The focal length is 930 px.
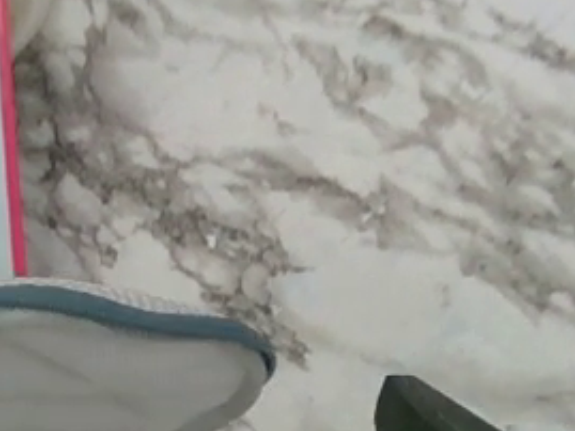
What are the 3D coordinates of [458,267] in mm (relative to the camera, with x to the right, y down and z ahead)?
(89, 29, 506)

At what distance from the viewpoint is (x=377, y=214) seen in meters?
0.524

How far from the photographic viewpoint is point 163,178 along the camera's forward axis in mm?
539

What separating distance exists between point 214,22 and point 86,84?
3.61 inches

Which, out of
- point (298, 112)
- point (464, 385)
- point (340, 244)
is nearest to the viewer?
point (464, 385)

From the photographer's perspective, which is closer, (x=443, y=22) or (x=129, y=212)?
(x=129, y=212)

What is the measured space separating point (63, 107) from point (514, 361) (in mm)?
302

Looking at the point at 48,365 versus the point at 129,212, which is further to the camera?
the point at 129,212

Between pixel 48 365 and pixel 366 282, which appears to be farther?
pixel 366 282

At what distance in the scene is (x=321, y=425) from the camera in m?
0.461

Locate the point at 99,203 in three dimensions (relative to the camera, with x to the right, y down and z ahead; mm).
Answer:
(-110, -6, 530)

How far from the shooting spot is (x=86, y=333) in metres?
0.218

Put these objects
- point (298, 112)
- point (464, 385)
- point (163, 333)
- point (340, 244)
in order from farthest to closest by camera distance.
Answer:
point (298, 112) → point (340, 244) → point (464, 385) → point (163, 333)

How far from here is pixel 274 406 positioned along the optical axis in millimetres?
466

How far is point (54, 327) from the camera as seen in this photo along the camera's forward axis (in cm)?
21.4

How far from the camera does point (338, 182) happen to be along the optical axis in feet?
1.756

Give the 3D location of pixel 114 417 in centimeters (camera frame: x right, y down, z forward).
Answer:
(-5.0, 5.8, 26.0)

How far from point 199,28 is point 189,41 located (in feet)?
0.040

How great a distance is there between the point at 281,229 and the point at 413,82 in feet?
0.419

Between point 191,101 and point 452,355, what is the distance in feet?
0.715

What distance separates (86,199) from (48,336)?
12.74 inches

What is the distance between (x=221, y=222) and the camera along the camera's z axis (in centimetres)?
52.3

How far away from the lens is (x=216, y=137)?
55.3cm
